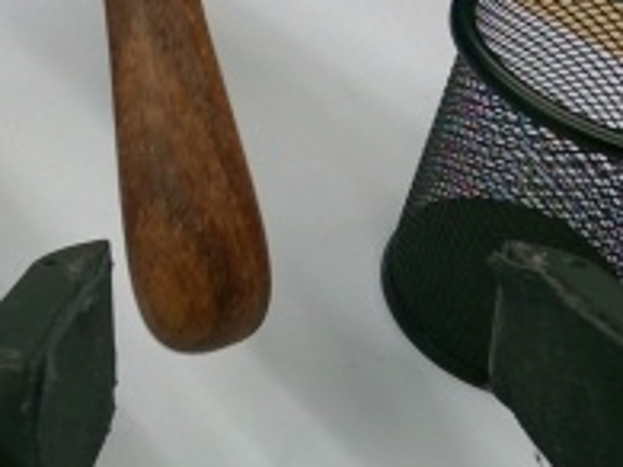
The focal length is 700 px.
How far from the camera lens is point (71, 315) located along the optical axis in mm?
78

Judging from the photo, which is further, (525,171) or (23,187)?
(23,187)

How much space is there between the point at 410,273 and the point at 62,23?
21.3 centimetres

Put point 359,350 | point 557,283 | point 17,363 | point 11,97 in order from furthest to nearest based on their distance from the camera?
1. point 11,97
2. point 359,350
3. point 557,283
4. point 17,363

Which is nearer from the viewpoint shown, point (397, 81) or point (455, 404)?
point (455, 404)

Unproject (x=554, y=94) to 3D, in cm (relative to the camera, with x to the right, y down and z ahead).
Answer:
(6.9, -4.0, 20.7)

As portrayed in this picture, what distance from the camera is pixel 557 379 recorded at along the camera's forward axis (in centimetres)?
9.0

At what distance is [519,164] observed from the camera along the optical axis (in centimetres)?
16.5

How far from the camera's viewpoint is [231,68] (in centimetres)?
31.5

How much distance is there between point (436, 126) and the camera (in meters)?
0.196

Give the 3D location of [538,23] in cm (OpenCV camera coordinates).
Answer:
(6.3, -5.8, 20.1)

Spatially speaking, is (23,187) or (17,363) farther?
(23,187)

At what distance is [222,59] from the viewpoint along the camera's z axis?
0.319m

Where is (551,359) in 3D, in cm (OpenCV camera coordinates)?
(3.0, 1.6, 9.1)

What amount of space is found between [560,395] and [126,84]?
9.5cm

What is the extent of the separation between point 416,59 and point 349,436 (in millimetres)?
203

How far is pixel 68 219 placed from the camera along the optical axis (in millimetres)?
240

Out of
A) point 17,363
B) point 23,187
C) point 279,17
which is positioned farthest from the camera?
point 279,17

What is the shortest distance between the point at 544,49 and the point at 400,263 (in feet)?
0.247

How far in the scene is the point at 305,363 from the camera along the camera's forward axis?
214mm

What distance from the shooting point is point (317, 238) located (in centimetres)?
25.1

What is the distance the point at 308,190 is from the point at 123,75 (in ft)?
0.452
